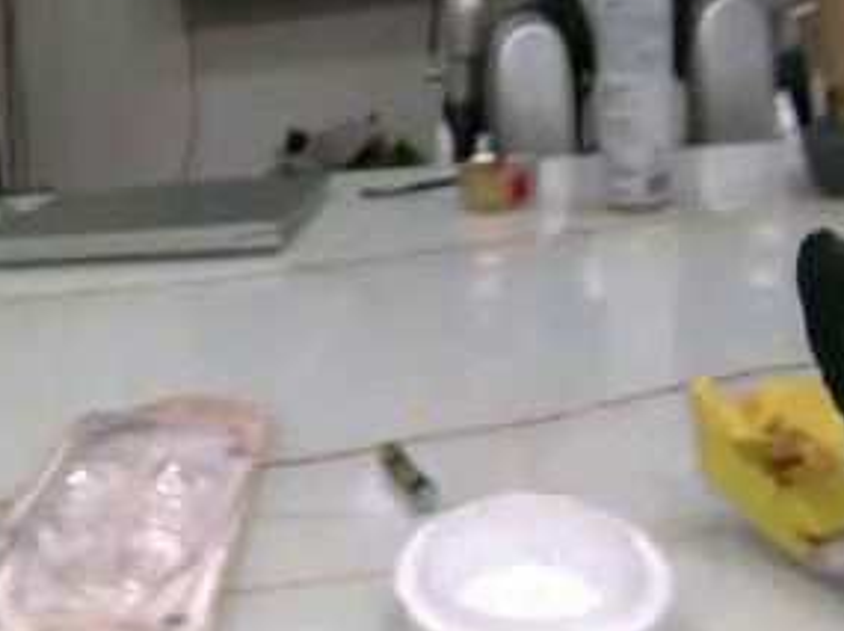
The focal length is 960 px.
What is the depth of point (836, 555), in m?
0.322
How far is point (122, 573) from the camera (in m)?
0.394
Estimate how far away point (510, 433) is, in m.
0.454
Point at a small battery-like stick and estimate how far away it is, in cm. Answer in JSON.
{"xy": [422, 493], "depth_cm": 40.9}
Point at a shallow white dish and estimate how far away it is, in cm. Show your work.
Location: (531, 591)
Edge pixels: (395, 589), (670, 589)
Size in the image = 670 − 395 = 275 px
Actual size ≈ 9.2 cm
Depth = focal length × actual size ÷ size in the image = 960 × 9.2 ÷ 275 = 32.1 cm
